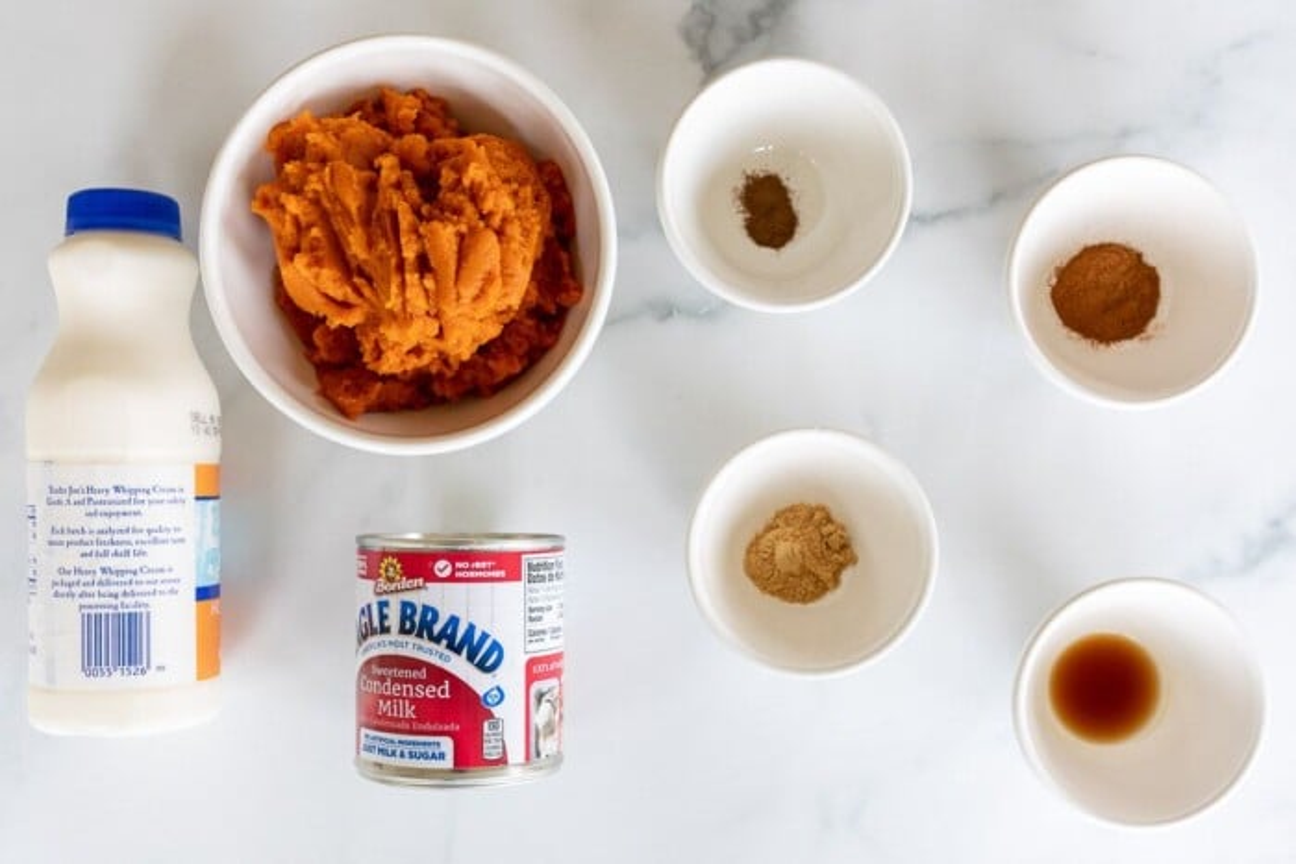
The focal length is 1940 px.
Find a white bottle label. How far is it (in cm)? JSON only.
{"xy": [123, 574], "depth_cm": 70.0}
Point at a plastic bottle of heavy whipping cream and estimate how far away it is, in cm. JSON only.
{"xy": [121, 481], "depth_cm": 69.7}
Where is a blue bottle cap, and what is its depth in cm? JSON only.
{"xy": [123, 211], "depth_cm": 69.4}
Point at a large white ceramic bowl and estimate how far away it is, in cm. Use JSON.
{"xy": [474, 110], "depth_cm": 71.8}
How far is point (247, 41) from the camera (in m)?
0.762
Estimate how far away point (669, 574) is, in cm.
77.1
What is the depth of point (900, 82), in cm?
76.9
